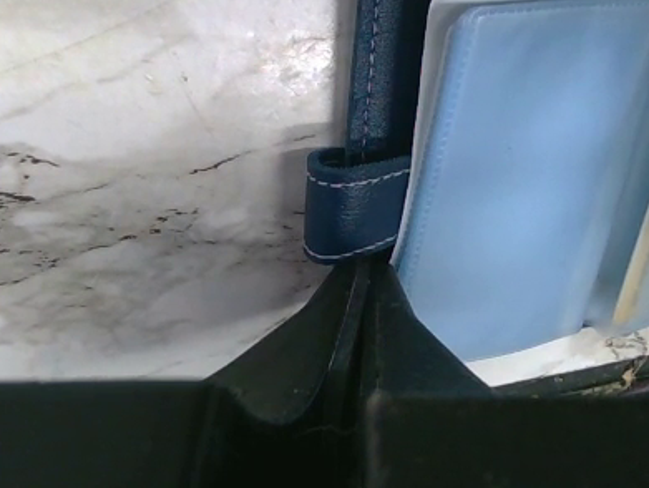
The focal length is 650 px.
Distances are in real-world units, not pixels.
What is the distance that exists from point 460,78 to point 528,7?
2.1 cm

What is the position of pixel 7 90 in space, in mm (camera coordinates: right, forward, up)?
(-53, 112, 26)

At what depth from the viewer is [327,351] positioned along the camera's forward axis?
9.3cm

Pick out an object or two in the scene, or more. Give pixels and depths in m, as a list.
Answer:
- strap (357,213): 0.133 m

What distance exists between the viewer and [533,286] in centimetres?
16.6

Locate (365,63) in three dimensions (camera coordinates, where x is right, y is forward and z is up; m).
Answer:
(0.008, 0.125, 0.035)

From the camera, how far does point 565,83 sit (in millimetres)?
137

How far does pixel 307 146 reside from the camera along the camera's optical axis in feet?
0.442

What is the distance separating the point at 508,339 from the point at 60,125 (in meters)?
0.120

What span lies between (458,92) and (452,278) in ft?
0.151

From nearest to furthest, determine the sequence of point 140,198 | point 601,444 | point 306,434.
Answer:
point 601,444 → point 306,434 → point 140,198

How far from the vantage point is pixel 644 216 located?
0.161m

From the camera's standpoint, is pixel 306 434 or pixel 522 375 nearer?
pixel 306 434

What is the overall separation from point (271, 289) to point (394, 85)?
54mm

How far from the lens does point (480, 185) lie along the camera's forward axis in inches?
5.59

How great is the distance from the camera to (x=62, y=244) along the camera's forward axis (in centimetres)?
12.9

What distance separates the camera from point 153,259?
0.450 ft

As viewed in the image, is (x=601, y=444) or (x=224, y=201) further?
(x=224, y=201)
